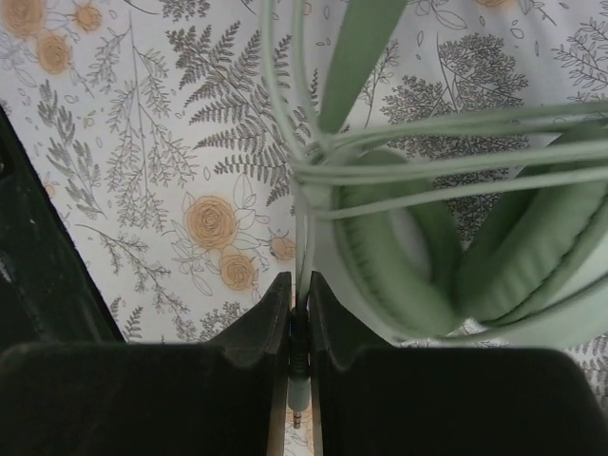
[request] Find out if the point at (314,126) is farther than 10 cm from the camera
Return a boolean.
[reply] true
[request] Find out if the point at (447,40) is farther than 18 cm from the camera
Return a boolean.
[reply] true
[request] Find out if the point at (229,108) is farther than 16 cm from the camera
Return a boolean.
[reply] true
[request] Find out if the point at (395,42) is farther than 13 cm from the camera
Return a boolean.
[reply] true
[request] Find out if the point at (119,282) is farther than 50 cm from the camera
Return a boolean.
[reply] false
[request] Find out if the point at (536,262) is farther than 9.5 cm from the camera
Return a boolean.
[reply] true
